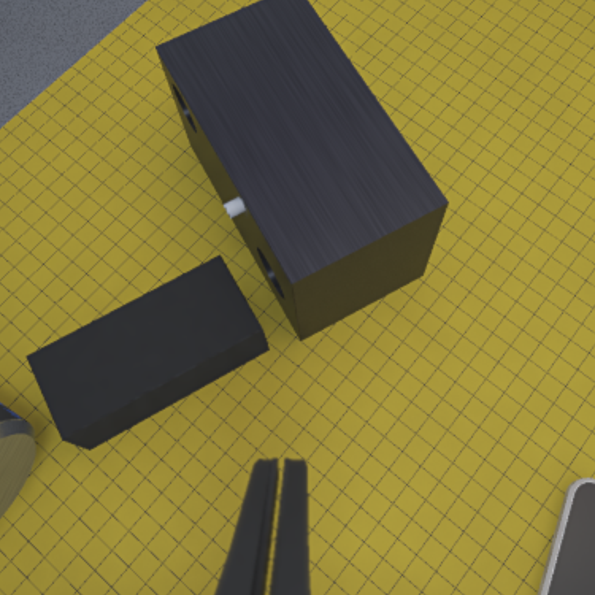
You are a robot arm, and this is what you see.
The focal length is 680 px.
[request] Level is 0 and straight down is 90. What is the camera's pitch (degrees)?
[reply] 71°
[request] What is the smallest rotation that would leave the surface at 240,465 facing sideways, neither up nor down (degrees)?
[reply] 90°
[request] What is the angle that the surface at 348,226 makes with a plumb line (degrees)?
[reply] 90°
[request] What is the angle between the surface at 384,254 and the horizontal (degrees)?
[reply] 90°
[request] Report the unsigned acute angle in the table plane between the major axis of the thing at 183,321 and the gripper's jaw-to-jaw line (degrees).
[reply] 31°
